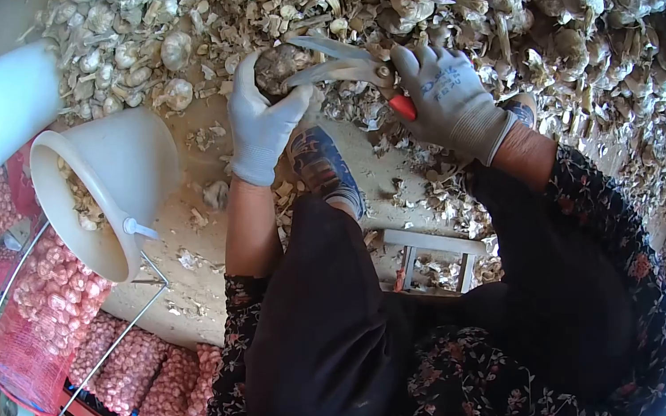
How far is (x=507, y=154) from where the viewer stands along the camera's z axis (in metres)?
0.218

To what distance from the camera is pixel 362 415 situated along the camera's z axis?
0.139m

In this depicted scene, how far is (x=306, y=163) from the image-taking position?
1.551ft

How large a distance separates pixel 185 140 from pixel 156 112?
97 mm

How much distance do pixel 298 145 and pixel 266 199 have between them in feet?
0.615

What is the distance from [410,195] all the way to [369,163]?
0.356 ft

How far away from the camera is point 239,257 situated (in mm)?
303

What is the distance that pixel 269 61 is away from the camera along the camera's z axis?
0.245 meters

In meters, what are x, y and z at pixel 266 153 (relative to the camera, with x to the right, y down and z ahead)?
(-0.068, -0.057, 0.273)

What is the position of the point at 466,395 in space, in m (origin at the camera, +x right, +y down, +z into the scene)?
(0.097, 0.132, 0.143)

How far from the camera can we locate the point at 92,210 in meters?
0.353

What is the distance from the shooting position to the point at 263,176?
0.289m

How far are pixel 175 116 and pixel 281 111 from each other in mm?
355

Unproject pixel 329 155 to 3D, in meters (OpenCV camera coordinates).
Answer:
(-0.006, -0.089, 0.458)

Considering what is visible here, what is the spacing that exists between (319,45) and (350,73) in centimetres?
4.5

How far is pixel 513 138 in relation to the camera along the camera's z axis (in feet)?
0.698

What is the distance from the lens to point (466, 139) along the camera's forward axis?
0.774 ft

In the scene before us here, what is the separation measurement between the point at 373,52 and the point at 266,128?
0.222 m
